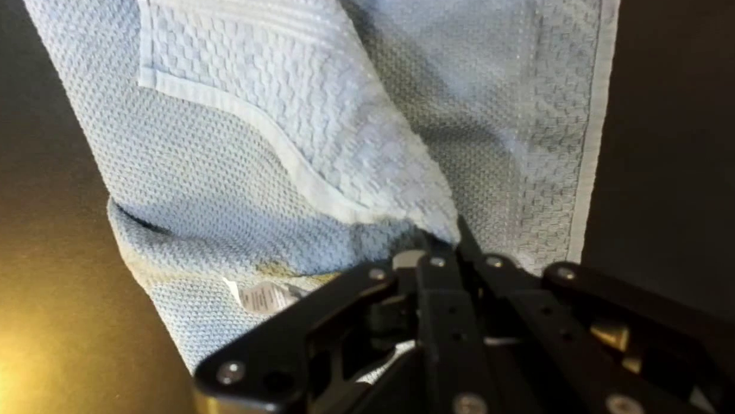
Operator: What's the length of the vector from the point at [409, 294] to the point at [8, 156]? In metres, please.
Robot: 0.327
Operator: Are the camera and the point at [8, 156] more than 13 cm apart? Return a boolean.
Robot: True
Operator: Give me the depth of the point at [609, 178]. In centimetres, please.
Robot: 32.7
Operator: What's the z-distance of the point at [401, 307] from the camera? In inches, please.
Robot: 4.8
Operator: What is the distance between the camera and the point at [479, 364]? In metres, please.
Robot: 0.079
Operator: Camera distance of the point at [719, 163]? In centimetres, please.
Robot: 32.6
